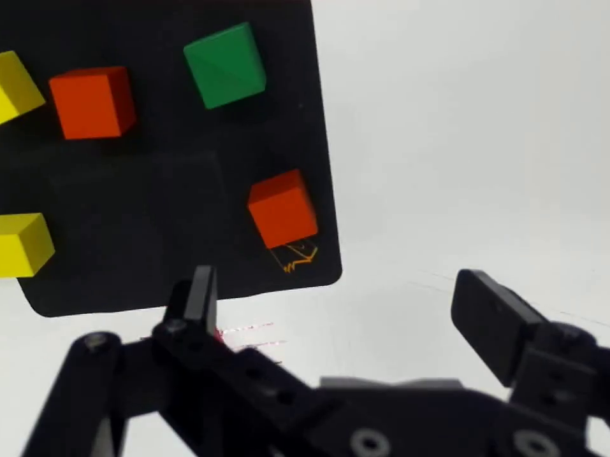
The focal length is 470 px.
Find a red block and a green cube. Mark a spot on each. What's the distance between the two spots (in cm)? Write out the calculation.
Red block: pixel (91, 90), depth ≈ 36.4 cm
Green cube: pixel (224, 62), depth ≈ 34.5 cm
Offset in the image plane ≈ 10.6 cm
Depth offset = 36.4 − 34.5 = 1.9 cm
Total distance = √(offset in the image plane² + depth offset²) = √(10.6² + 1.9²) = 10.8 cm
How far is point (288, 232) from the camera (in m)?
0.41
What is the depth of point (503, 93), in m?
0.40
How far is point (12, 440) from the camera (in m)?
0.66
